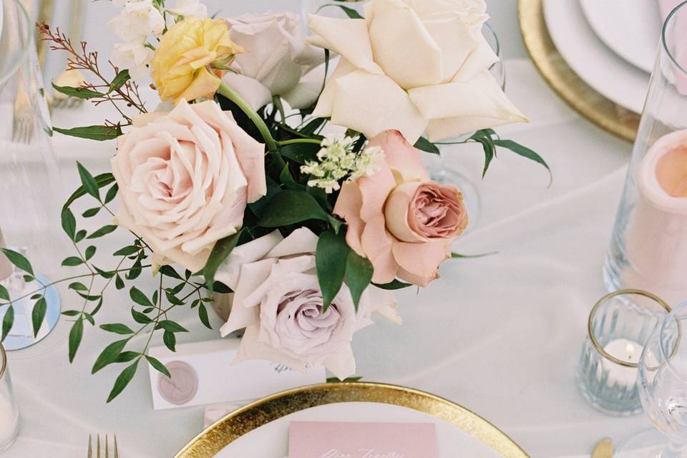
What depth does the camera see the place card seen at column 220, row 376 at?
71.6cm

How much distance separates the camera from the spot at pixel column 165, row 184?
56.0cm

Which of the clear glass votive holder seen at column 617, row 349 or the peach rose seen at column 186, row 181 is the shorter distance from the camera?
the peach rose

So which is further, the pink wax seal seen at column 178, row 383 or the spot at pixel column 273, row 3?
the spot at pixel column 273, row 3

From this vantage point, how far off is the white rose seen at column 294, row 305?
58.9cm

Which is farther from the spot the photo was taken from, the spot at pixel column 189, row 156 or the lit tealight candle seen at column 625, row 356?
the lit tealight candle seen at column 625, row 356

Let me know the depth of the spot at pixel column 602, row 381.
72.0cm

